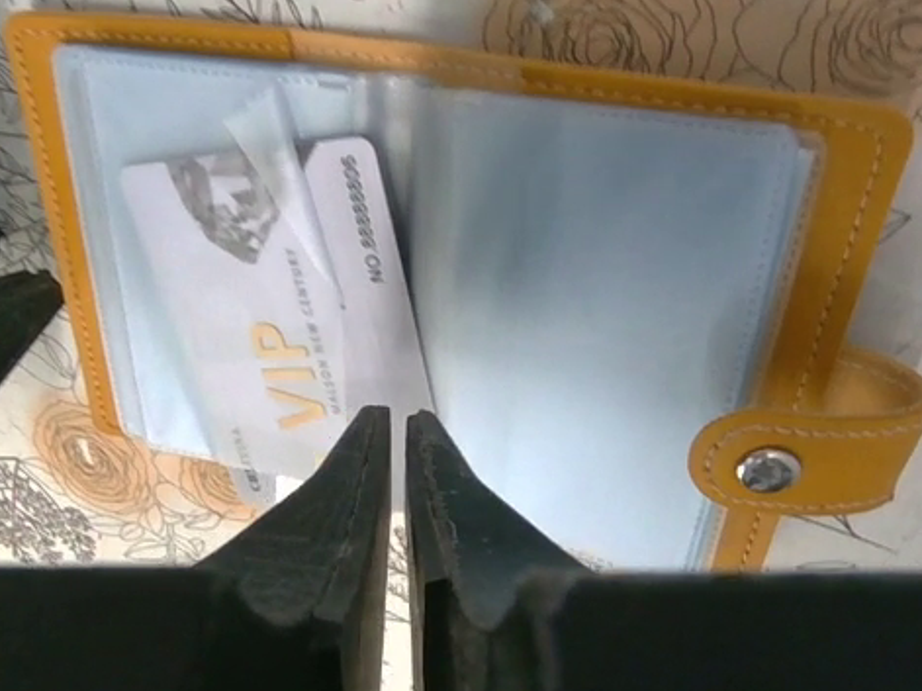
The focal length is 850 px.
Query: State whether the card holder near [639, 214] appears left or right of the gripper. Answer in a sentence.
Result: To bring the tool in line with the card holder near [639, 214], nudge it right.
Query: Find the distance between the card holder near [639, 214] and the camera. Answer in cm. Answer in a sentence.
Result: By my estimate, the card holder near [639, 214] is 13.5 centimeters from the camera.
